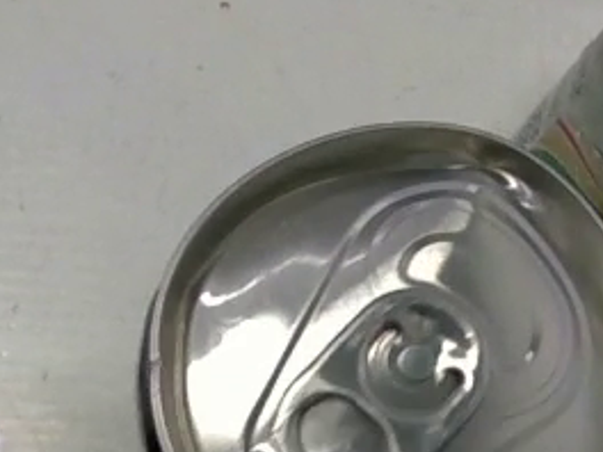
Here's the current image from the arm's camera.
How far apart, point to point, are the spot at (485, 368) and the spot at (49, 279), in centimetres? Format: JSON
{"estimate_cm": 17}

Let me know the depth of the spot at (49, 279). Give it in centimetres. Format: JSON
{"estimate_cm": 23}

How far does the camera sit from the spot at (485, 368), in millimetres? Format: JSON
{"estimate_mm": 90}

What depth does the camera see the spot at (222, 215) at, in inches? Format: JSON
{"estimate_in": 4}

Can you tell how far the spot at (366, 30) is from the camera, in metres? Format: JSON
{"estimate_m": 0.28}

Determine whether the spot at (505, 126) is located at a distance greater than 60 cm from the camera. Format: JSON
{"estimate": false}

